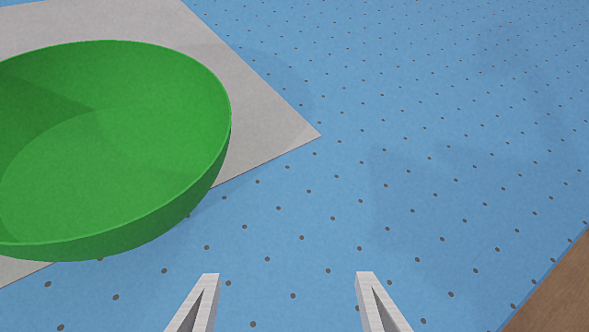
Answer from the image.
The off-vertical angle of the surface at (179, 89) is 22°.
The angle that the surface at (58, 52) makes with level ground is 86°.
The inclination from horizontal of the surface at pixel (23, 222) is 0°.
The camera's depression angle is 49°.
